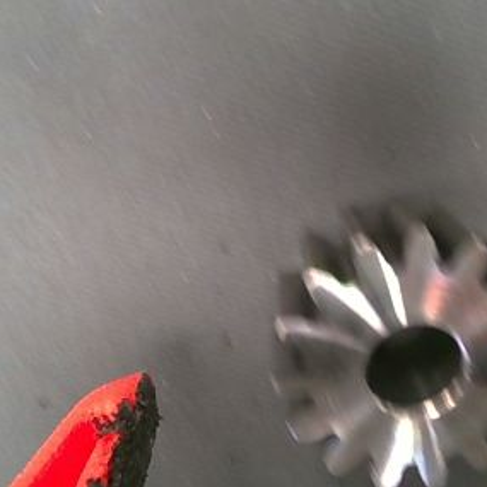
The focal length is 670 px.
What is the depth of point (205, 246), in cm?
11.3
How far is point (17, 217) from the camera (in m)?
0.110
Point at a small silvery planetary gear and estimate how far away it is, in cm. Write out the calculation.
Position in the image: (369, 405)
Edge pixels: (370, 472), (441, 256)
Size in the image = sqrt((441 - 370)^2 + (472 - 256)^2) = 227 px
Physical size: about 4.1 cm
Depth = focal length * physical size / size in the image = 670 * 4.1 / 227 = 12.1 cm
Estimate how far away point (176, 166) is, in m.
0.109
